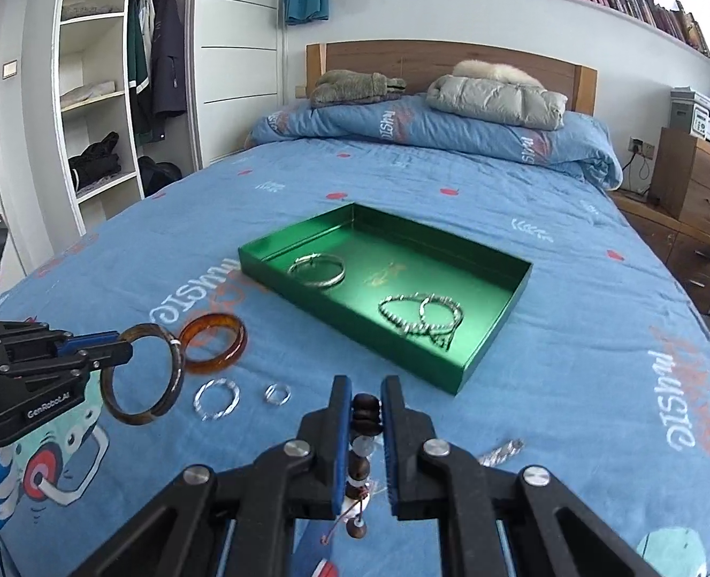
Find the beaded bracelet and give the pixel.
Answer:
(364,413)

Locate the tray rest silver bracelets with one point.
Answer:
(317,269)

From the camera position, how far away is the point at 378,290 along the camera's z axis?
0.370 metres

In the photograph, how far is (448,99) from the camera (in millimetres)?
1041

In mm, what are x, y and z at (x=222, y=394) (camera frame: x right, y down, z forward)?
(-112, 89, 251)

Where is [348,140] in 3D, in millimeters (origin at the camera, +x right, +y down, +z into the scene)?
(-33, -611, 1263)

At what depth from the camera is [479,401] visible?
0.242 meters

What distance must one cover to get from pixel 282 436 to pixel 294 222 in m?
0.389

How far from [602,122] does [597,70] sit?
1.106 ft

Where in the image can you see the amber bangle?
(213, 345)

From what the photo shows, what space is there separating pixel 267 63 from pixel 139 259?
1.699 m

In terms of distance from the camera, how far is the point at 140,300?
363 millimetres

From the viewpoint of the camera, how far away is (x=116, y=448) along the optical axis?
199mm

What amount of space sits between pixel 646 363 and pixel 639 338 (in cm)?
4.9

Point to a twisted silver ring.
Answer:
[217,398]

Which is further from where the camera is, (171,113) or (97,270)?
(171,113)

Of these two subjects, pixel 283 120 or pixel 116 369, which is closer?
pixel 116 369

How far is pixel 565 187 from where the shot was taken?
868 mm

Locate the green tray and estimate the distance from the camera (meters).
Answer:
[439, 363], 0.243 meters

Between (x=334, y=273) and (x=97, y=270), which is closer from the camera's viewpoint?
(x=334, y=273)

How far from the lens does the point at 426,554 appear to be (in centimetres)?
14.5

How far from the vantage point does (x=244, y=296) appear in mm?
363
